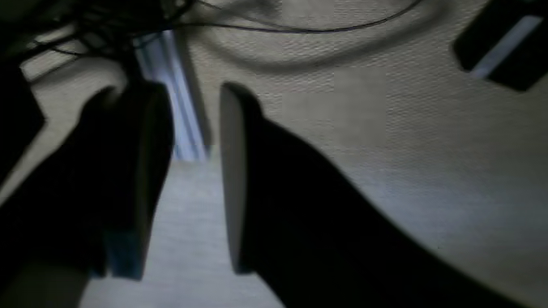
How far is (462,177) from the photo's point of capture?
79.3 centimetres

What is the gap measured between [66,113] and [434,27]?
593mm

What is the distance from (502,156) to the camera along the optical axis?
2.513ft

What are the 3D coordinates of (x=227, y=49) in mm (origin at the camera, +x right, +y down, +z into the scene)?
(-70, -153, 646)

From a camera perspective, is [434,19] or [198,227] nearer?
[434,19]

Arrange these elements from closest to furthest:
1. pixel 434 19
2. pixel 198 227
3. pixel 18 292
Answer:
pixel 18 292
pixel 434 19
pixel 198 227

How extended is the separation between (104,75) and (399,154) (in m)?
0.49

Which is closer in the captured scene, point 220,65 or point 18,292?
point 18,292

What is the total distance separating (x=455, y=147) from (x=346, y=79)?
210 mm

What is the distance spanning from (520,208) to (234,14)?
22.52 inches

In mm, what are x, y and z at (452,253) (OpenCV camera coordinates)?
(313, 178, 907)

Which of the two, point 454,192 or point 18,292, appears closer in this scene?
point 18,292

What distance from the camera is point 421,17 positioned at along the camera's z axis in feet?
2.06

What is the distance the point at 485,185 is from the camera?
2.638 feet

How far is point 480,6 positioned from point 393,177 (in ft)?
0.96

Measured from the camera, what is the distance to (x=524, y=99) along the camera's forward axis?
2.310ft

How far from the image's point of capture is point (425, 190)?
81.2cm

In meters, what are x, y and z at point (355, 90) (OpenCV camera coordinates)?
(0.114, -0.095, 0.692)

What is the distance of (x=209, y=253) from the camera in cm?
92.1

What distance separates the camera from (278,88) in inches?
27.17

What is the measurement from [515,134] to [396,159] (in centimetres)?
16.4

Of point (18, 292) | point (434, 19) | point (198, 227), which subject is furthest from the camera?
point (198, 227)

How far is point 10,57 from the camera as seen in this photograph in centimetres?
22.8
